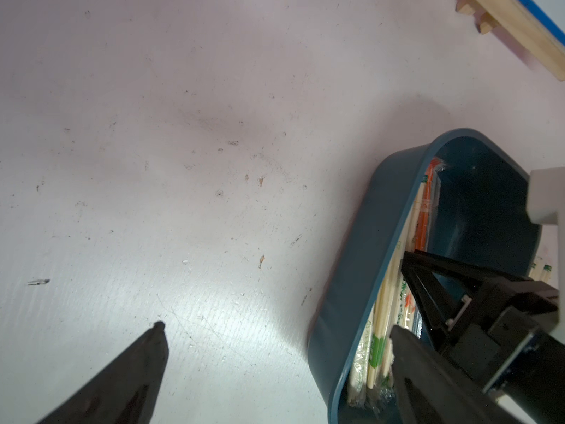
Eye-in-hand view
Q: What lateral correction lines the TCP up with the dark teal storage box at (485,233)?
(a) 224 mm left
(b) 224 mm right
A: (b)
Q: if the hand moves 72 mm straight ahead, does it still fall short of the dark teal storage box
(a) No
(b) Yes
A: (b)
